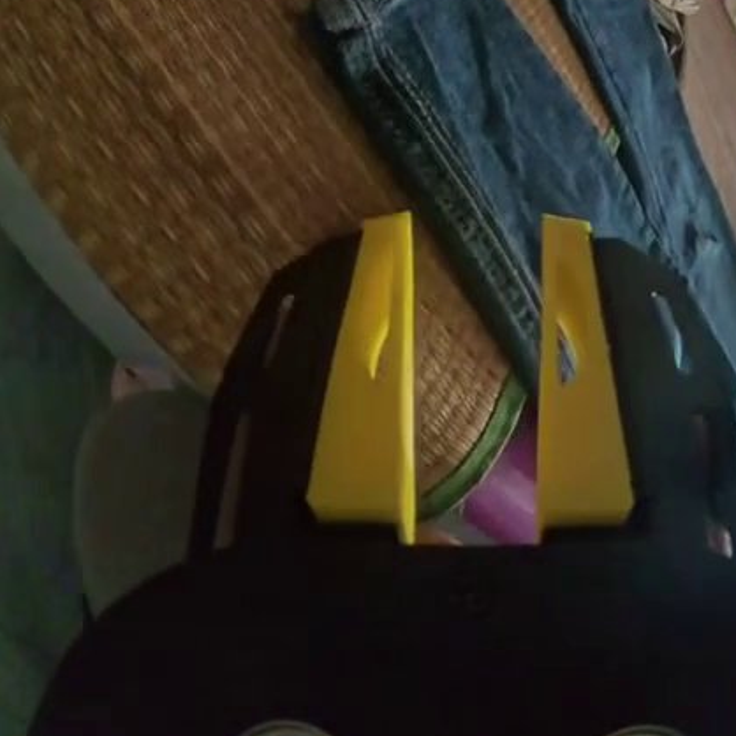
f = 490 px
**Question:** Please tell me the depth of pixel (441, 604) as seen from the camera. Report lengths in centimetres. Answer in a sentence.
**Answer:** The z-distance from the camera to pixel (441, 604) is 6 cm.

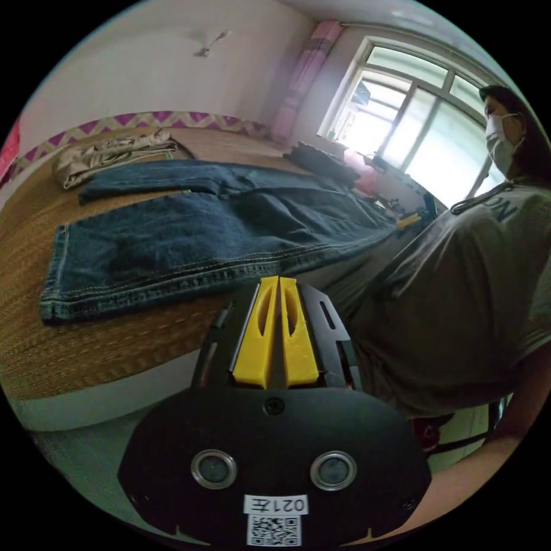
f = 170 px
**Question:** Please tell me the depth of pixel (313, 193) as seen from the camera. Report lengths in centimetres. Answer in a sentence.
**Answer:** The z-distance from the camera to pixel (313, 193) is 44 cm.

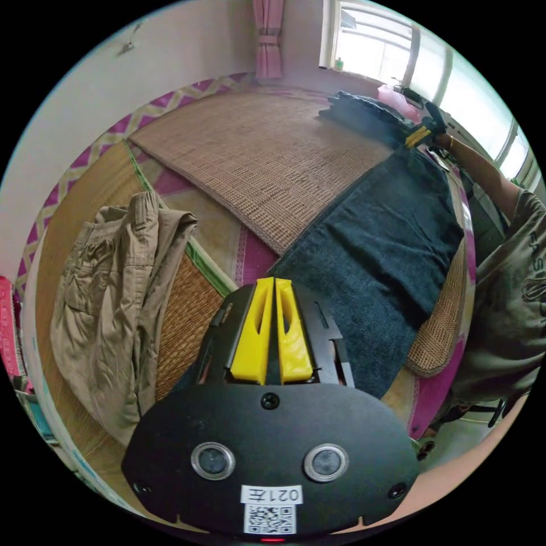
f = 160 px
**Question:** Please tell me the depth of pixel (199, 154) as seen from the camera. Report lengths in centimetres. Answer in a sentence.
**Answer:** The z-distance from the camera to pixel (199, 154) is 33 cm.

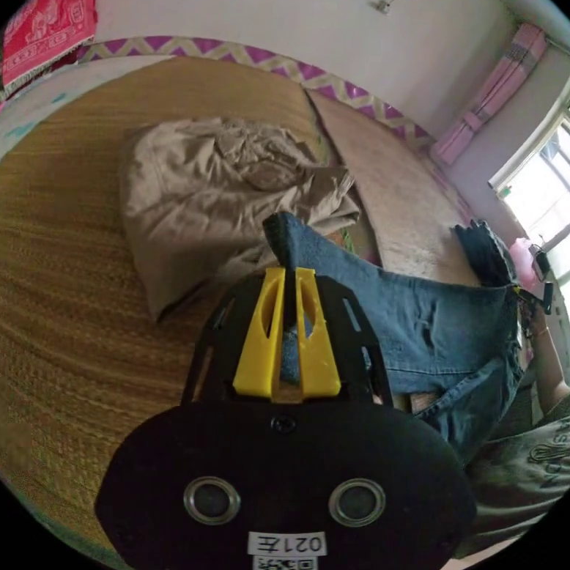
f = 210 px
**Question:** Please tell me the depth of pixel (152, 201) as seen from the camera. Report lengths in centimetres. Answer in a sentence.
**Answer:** The z-distance from the camera to pixel (152, 201) is 21 cm.

